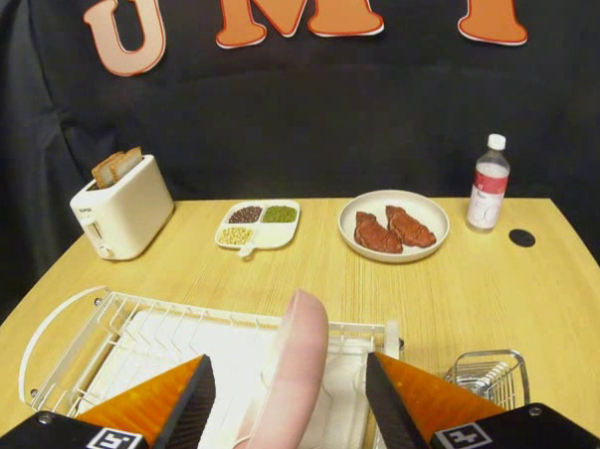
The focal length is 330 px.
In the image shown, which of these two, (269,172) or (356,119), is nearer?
(356,119)

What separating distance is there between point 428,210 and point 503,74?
0.363m

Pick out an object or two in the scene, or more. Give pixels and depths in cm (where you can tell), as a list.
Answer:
- small bottle (489, 185): 46.2 cm
- white toaster (122, 207): 50.7 cm
- small wire basket (492, 375)
- pink plate (290, 393)
- white wire dish rack (118, 339)

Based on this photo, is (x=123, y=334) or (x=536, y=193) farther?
(x=536, y=193)

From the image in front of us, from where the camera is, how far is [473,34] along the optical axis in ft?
1.478

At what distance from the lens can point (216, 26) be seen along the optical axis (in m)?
0.547

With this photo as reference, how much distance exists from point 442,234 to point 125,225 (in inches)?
21.31

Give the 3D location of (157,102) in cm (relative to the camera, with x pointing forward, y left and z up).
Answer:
(69.4, 34.6, 34.5)

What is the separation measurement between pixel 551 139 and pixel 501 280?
1.371 feet

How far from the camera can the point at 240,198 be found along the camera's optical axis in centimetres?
82.4

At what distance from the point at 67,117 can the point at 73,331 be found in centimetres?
75.7

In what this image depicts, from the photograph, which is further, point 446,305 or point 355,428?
point 446,305

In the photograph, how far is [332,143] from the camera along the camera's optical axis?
675 mm

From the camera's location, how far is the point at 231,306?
43.4 cm

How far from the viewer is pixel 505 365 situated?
23.7 centimetres

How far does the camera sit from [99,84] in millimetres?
681

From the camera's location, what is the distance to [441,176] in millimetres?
663

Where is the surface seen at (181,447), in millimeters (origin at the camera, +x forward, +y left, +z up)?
(76, 38, -84)
